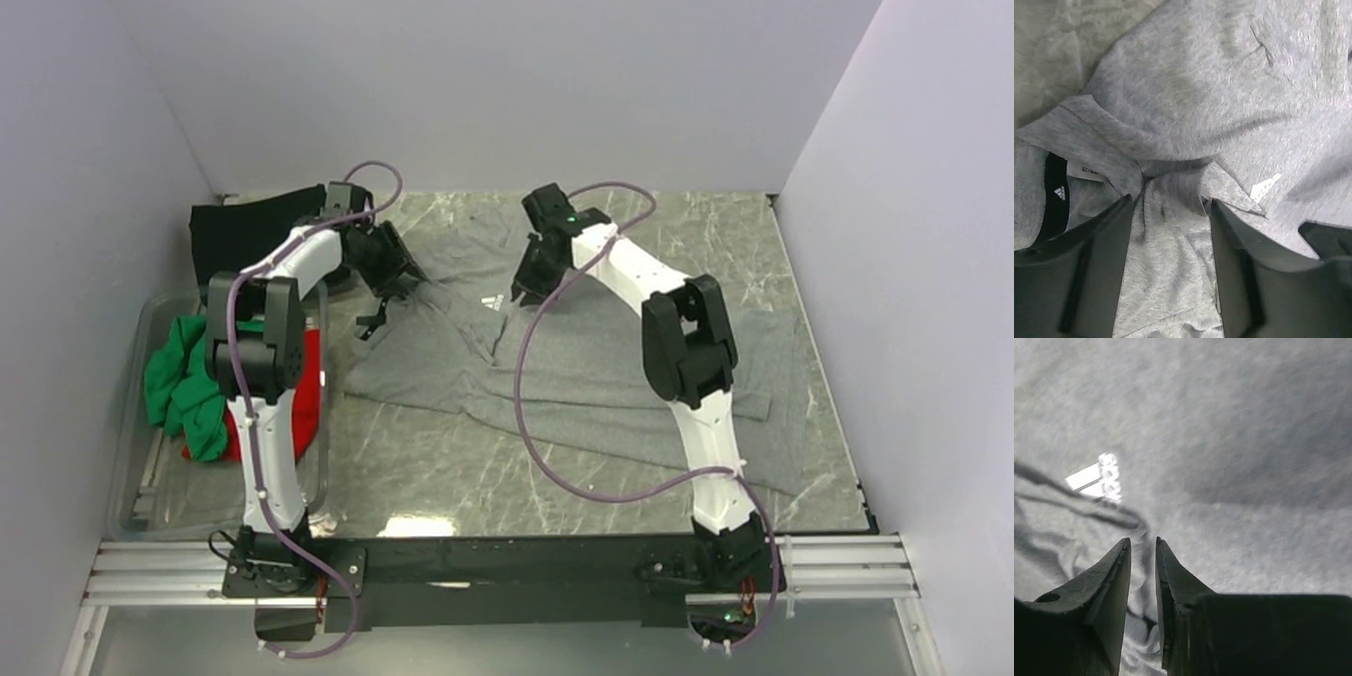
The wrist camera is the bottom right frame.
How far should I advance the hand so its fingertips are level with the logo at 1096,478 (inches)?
It's 2.0 inches.
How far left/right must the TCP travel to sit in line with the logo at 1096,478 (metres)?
Something like 0.031 metres to the left.
